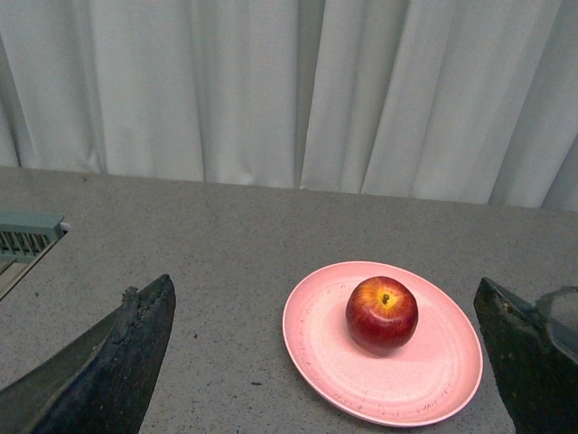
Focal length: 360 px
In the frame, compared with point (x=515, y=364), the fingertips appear higher.
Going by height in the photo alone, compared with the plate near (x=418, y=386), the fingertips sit higher.
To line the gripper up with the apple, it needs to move 3.5 in to the right.
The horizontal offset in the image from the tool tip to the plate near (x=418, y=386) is 5.1 in to the right.
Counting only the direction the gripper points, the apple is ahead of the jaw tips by 7.8 in.
